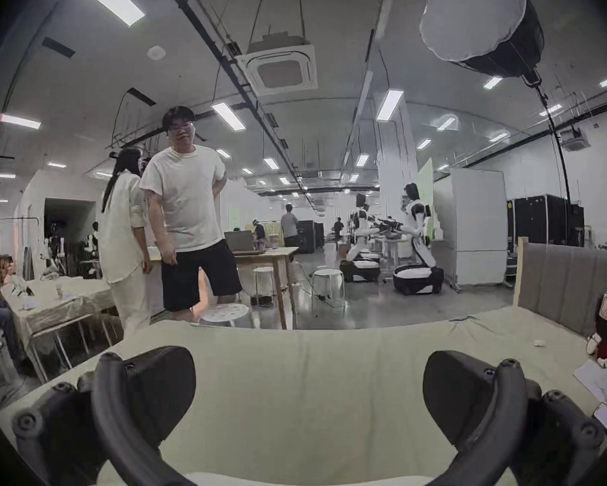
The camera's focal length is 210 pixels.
**Question:** When you look at this picture and think about how far things are from the camera, which would you say is nearer, pixel (438, 227) or pixel (479, 266)? Answer in a sentence.
**Answer:** It's pixel (479, 266).

**Question:** Depth to pixel (173, 310), please. Answer in a sentence.
**Answer:** The depth is 1.17 m.

**Question:** farther from camera: pixel (272, 89) or pixel (416, 309)? Answer in a sentence.
**Answer:** My answer is pixel (272, 89).

**Question:** how far away is pixel (403, 225) from the camera in this shot
Answer in a sentence.
**Answer:** Pixel (403, 225) sits about 2.51 m away.

**Question:** From where this photo was taken, how far away is pixel (424, 282)? Tell me briefly.
**Answer:** 2.45 m, roughly.

